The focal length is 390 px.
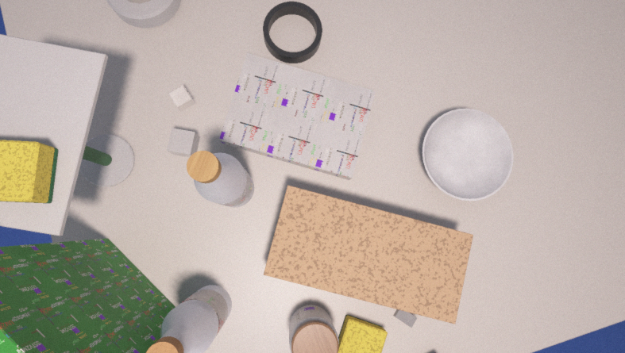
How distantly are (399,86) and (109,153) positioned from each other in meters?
0.465

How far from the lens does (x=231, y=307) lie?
22.72 inches

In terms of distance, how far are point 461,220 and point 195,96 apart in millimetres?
464

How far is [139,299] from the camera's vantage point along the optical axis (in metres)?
0.501

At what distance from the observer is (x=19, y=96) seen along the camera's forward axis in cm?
41.4

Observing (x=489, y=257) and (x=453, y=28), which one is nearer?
(x=489, y=257)

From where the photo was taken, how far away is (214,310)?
0.470m

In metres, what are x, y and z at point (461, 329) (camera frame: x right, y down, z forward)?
(0.228, 0.235, 0.598)

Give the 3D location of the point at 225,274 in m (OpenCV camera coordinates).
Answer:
(-0.131, 0.146, 0.585)

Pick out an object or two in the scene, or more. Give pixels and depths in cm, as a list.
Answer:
- jar [313, 337]: 48.6 cm
- block [405, 317]: 58.5 cm
- cube [183, 142]: 57.1 cm
- box [369, 255]: 51.3 cm

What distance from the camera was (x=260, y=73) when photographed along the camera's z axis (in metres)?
0.595

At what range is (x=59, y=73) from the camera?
419 mm

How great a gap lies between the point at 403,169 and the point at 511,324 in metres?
0.293

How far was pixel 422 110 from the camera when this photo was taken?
636mm

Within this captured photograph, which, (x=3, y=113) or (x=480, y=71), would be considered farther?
(x=480, y=71)

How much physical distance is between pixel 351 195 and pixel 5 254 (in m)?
0.427

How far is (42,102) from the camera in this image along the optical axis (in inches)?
16.32
